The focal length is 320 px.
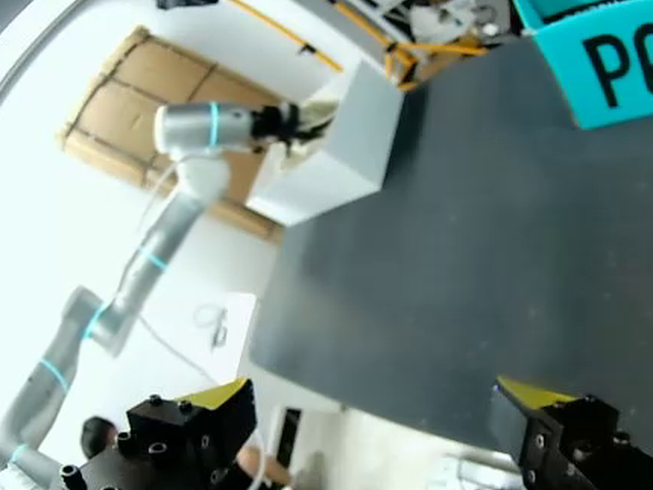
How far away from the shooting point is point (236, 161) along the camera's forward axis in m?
1.563

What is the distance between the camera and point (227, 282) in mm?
1631

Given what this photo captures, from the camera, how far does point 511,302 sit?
30.2 cm

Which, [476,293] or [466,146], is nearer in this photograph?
[476,293]

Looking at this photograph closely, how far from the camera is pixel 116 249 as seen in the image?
134.9 centimetres

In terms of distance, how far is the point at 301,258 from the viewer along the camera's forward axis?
766mm

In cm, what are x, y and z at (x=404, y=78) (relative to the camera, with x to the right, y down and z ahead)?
(52.8, -124.7, 210.9)

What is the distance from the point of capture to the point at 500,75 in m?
0.447

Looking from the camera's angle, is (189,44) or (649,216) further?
(189,44)

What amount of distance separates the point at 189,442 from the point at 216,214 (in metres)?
1.556

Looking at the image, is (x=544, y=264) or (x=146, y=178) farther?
(x=146, y=178)

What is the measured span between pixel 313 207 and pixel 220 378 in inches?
39.08

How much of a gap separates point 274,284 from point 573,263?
0.711m

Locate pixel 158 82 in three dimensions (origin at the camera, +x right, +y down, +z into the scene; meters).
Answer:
(-0.929, -0.876, 1.409)

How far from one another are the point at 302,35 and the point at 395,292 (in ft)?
7.306

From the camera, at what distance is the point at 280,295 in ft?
2.609

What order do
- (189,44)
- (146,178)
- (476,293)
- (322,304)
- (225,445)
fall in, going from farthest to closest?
(189,44), (146,178), (322,304), (476,293), (225,445)

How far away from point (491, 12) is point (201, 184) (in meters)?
1.630

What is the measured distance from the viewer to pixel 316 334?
1.943 ft

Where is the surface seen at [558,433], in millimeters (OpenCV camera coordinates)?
(55, 46, 53)

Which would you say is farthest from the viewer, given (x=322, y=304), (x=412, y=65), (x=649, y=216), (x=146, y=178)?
(x=412, y=65)

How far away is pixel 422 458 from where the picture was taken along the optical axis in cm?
96.4

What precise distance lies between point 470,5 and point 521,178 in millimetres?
1998
